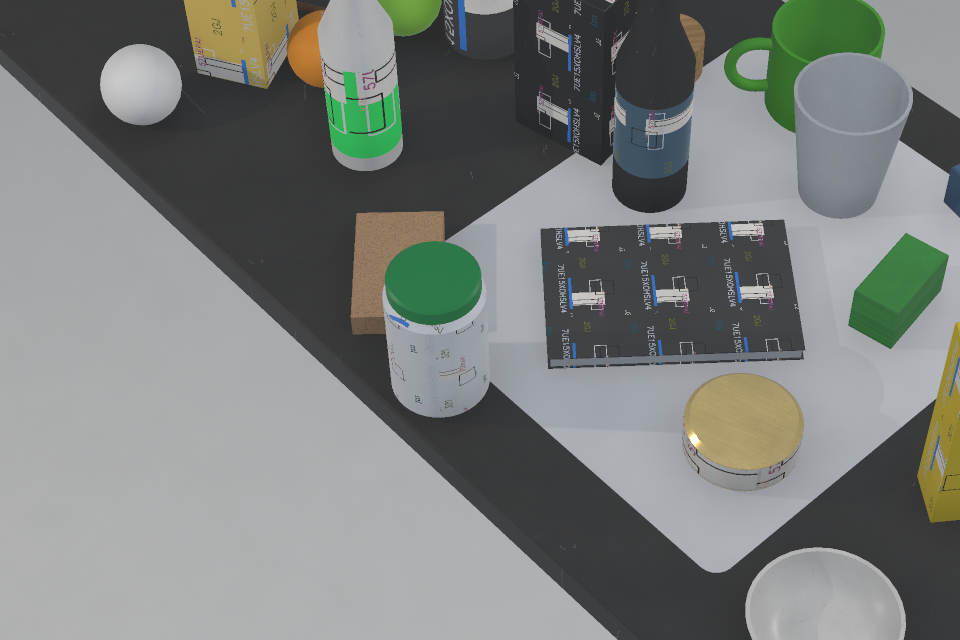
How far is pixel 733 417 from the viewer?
4.560 ft

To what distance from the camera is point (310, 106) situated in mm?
1651

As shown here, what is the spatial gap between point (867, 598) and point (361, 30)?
56.5 centimetres

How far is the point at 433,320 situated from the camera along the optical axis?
4.433ft

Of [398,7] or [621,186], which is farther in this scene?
[398,7]

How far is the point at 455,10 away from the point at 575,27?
17.3cm

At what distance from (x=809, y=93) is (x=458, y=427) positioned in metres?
0.38

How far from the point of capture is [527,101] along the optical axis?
63.07 inches

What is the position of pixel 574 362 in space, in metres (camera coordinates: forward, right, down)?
(1.464, 0.071, 0.032)

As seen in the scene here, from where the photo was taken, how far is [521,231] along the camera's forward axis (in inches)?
61.19

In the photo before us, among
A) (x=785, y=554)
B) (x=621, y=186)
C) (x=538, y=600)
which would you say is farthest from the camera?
(x=538, y=600)

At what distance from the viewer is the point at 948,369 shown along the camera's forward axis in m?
1.29

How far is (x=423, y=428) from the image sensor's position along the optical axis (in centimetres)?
143.6

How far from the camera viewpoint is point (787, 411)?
139.2 cm

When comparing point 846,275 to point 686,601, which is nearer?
point 686,601

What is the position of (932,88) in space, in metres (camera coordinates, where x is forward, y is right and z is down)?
(2.721, 0.628, -0.321)

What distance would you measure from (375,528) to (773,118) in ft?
2.83
